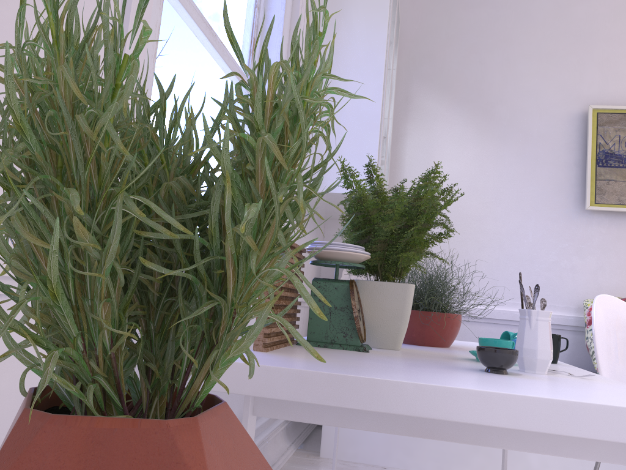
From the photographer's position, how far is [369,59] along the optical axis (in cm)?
258

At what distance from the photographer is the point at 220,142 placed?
0.76 feet

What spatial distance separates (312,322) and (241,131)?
108 centimetres

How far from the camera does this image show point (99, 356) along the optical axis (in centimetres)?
23

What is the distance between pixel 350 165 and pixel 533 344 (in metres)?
1.54

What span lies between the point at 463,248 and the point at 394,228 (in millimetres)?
2132

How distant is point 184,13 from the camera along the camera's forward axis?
5.38 ft

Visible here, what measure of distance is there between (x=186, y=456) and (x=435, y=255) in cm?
138

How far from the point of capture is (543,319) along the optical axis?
112cm

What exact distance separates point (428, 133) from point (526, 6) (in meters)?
1.02

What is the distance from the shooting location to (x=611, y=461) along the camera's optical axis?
84cm

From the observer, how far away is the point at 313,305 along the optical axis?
23 cm

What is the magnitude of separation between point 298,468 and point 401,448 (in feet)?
1.62

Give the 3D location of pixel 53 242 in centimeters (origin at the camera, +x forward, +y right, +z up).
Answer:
(18, -9, 0)

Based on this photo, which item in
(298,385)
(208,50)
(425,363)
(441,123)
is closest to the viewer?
(298,385)

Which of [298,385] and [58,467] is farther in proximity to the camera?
[298,385]

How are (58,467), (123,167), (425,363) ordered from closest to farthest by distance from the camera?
1. (58,467)
2. (123,167)
3. (425,363)

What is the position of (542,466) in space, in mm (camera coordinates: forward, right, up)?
(2392, 1013, -1021)

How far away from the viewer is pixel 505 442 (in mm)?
865

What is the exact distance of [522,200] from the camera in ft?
10.8

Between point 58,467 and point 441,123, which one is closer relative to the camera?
point 58,467

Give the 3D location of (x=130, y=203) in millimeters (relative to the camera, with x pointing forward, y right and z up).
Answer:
(211, -71, 12)

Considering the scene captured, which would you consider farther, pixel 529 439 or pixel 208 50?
pixel 208 50
